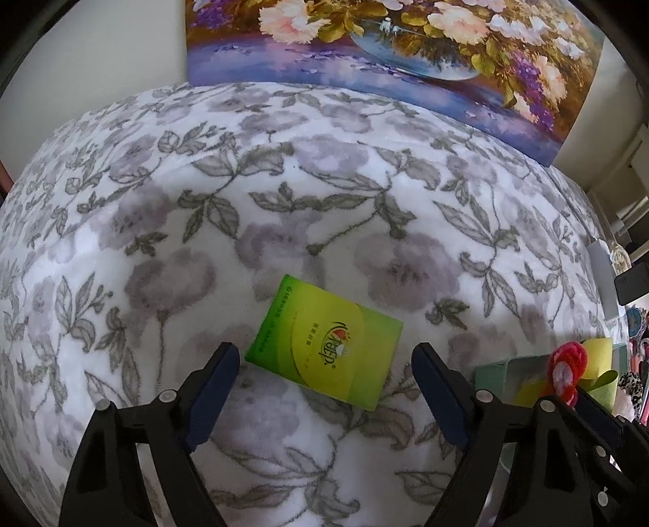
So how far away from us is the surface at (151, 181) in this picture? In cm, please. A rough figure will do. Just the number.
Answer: 15
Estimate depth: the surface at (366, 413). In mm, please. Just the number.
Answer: 118
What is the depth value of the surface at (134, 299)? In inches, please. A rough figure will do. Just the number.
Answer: 5
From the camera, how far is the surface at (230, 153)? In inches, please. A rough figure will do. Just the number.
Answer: 7
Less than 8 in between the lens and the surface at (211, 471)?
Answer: yep
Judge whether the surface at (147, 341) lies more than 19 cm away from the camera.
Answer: nope
